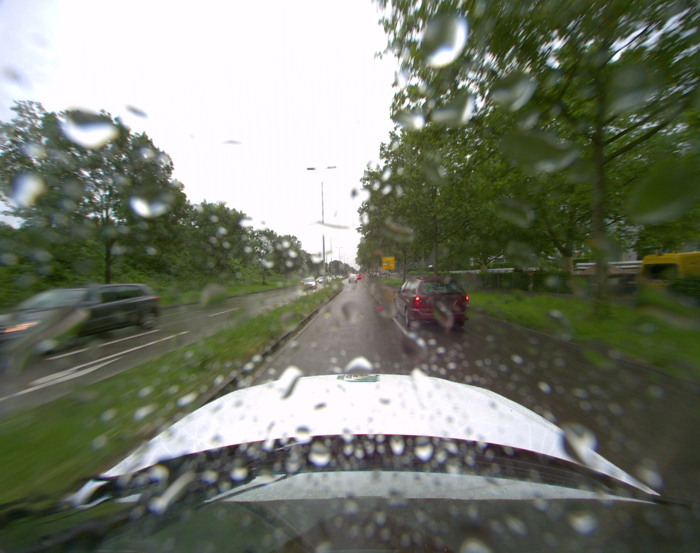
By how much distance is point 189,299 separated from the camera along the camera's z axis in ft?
68.2

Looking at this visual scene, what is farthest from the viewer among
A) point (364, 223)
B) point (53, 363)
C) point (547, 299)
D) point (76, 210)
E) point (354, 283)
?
point (354, 283)

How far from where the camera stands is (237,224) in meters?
31.4

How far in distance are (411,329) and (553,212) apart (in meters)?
19.3

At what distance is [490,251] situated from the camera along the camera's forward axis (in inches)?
1381

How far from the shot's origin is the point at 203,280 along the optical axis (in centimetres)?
3550

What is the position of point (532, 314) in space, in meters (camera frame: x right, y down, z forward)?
(4.95, 1.10, 7.32)

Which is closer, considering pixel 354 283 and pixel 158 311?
pixel 158 311

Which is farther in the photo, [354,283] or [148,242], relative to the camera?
[354,283]

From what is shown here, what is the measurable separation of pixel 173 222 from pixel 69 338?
17.3 metres

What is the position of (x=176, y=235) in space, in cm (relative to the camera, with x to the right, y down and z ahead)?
(-1269, -275, 1862)

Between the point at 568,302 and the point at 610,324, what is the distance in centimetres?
536

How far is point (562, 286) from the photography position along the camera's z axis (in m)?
17.7

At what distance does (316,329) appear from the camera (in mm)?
7493

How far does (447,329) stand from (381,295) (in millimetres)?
48853

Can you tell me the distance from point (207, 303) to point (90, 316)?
17972 mm

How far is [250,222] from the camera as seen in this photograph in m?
33.6

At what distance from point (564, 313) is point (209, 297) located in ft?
81.9

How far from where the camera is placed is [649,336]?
5.14m

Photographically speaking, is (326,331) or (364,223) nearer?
(326,331)

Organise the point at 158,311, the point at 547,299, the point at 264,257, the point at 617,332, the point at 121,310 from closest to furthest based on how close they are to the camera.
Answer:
the point at 617,332 → the point at 121,310 → the point at 158,311 → the point at 547,299 → the point at 264,257

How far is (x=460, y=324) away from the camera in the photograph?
682cm

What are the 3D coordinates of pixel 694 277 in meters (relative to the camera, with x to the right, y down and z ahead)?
(13.83, 0.11, 10.67)
